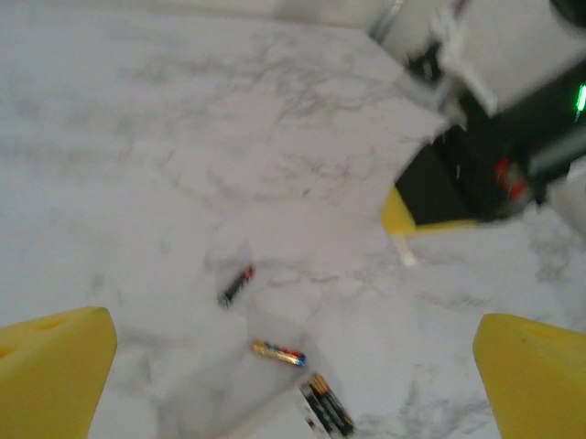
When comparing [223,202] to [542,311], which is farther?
[542,311]

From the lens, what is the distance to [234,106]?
45.6cm

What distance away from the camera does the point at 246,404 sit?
0.809 ft

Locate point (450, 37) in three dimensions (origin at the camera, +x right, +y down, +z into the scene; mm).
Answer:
(103, -116, 229)

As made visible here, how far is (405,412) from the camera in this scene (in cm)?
28.0

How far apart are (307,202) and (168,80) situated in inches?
9.30

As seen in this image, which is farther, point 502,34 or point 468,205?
point 502,34

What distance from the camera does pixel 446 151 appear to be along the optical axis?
22.4 cm

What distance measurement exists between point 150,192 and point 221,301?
125mm

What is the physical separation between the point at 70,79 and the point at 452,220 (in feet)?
1.342

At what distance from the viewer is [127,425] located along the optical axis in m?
0.217

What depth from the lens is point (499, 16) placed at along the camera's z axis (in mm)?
634

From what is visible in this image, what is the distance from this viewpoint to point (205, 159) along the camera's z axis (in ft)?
1.248

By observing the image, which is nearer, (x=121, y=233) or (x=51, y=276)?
(x=51, y=276)

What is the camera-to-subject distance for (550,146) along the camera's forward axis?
0.187 metres

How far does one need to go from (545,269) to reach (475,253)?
0.114 m

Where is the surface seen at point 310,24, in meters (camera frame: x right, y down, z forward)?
(0.038, -0.388, 0.713)
